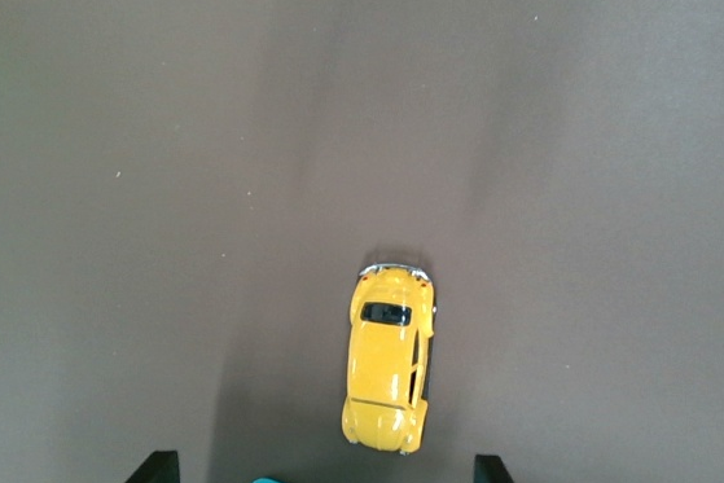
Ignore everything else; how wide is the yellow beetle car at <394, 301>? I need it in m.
Around 0.044 m.
